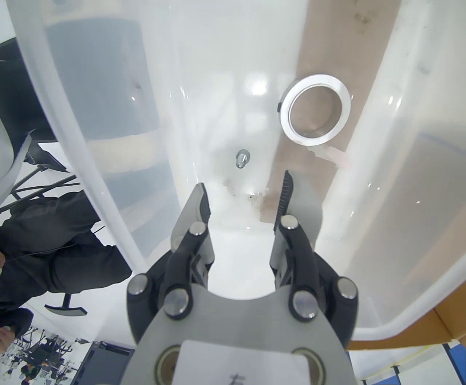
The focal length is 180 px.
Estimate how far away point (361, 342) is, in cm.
25.3
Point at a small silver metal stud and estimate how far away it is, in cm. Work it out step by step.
Pixel: (242, 158)
Edge pixels: (242, 149), (242, 168)
Span in the image = 168 - 149 = 19 px
Actual span ~ 1.7 cm
Distance from the camera = focal length * actual span / span in the image = 180 * 1.7 / 19 = 16.1 cm
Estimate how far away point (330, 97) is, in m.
0.13
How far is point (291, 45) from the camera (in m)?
0.12
